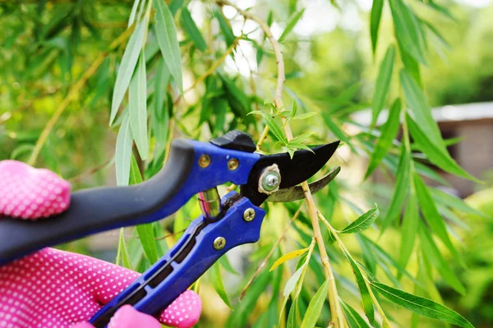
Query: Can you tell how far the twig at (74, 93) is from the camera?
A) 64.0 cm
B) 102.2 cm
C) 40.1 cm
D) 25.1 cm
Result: A)
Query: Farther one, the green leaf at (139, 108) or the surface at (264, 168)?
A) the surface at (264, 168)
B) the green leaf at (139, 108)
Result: B)
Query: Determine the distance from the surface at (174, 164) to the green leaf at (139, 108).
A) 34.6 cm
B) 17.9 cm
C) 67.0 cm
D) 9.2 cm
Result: D)
